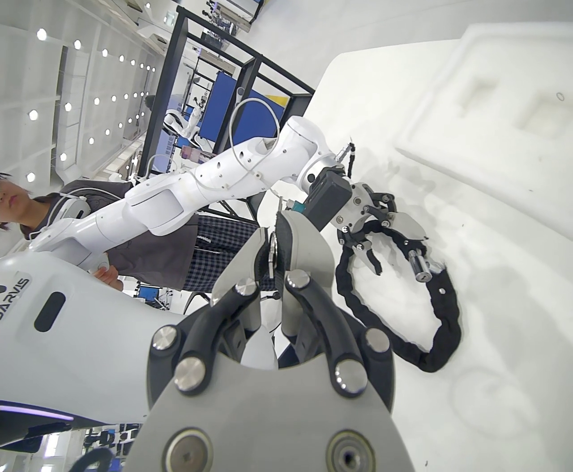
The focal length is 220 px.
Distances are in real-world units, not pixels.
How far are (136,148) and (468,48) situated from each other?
7.357 metres

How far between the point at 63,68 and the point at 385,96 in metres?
6.560

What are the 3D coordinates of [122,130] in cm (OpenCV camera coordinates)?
(-438.7, -267.9, 589.5)

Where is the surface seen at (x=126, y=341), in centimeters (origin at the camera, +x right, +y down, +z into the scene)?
(-25.9, 20.0, 35.3)

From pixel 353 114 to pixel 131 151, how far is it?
7.070m

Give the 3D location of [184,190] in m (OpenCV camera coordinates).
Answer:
(-0.181, -0.067, 0.414)

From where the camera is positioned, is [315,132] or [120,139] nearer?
[315,132]

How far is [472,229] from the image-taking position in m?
0.263

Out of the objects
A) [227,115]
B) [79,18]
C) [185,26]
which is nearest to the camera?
[185,26]

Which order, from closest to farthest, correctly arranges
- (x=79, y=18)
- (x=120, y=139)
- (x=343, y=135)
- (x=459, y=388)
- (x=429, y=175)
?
(x=459, y=388) → (x=429, y=175) → (x=343, y=135) → (x=79, y=18) → (x=120, y=139)

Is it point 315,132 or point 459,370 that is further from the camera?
point 315,132

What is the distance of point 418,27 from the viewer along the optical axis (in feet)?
3.526

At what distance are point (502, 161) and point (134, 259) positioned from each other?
92.2cm

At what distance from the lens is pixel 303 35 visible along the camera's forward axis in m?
2.426

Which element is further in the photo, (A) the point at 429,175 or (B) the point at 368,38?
(B) the point at 368,38

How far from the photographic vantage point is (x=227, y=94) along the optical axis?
5.721ft

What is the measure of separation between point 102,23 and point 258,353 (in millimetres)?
7213

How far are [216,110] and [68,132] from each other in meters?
5.401

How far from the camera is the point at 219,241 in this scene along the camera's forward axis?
88.5 cm

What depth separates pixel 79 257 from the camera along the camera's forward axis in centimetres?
45.1

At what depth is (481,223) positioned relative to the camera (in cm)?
25.6

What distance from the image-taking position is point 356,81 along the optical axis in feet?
1.721

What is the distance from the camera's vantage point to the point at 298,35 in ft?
8.327
